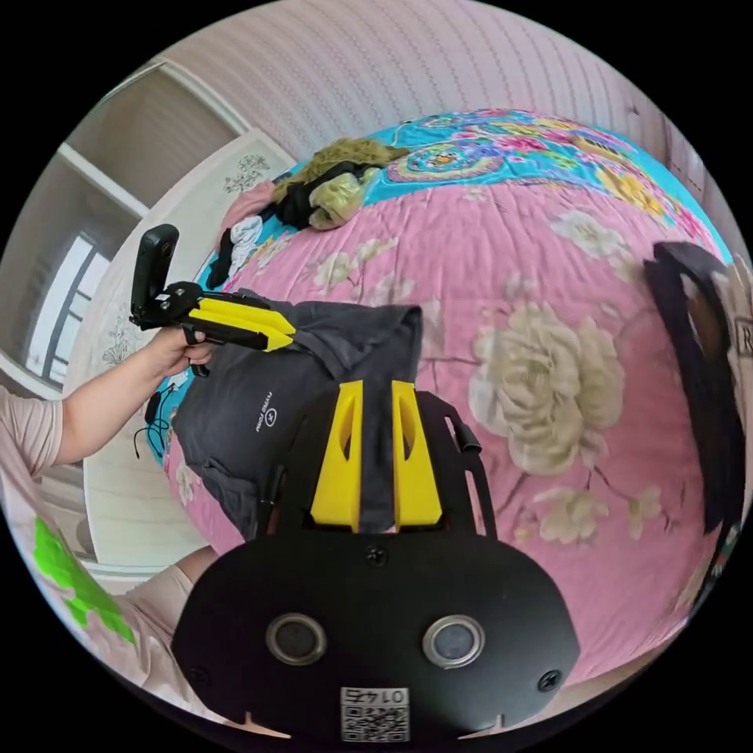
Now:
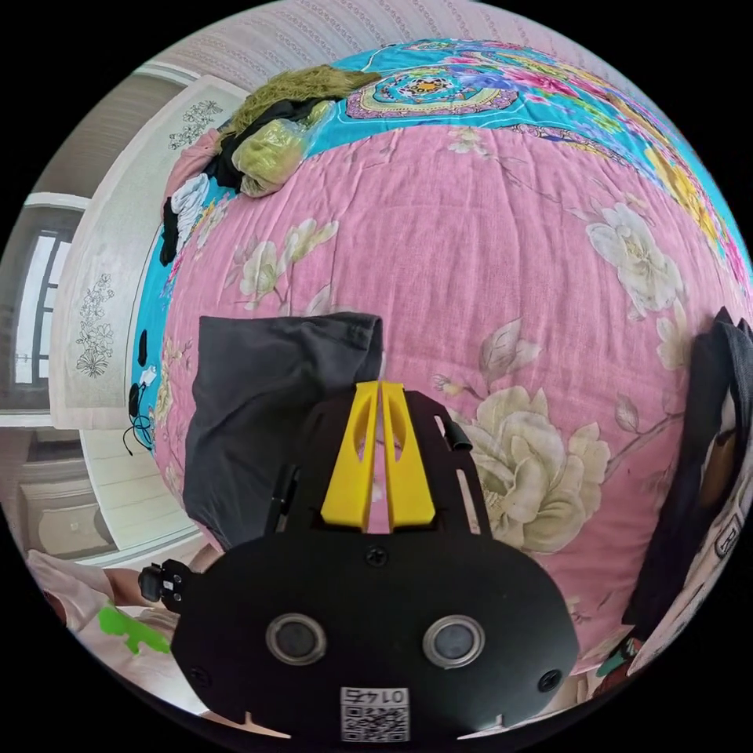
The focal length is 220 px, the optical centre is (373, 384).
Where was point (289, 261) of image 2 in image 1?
[361, 261]
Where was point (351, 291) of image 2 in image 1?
[411, 271]
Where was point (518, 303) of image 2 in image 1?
[516, 263]
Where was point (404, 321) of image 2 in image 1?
[450, 281]
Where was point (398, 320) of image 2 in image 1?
[446, 280]
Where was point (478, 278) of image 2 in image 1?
[491, 255]
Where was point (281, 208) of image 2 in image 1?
[348, 234]
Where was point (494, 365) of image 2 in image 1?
[512, 294]
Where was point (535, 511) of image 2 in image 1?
[578, 384]
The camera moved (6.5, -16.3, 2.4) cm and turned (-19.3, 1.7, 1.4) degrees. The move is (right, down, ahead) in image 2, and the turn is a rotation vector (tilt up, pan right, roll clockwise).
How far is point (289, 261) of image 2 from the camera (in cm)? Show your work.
Match in image 1: (361, 261)
Lens distortion: too large to triangulate
Estimated depth ≈ 22.6 cm
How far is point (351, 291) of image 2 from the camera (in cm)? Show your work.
Match in image 1: (411, 271)
Lens distortion: too large to triangulate
Estimated depth ≈ 19.6 cm
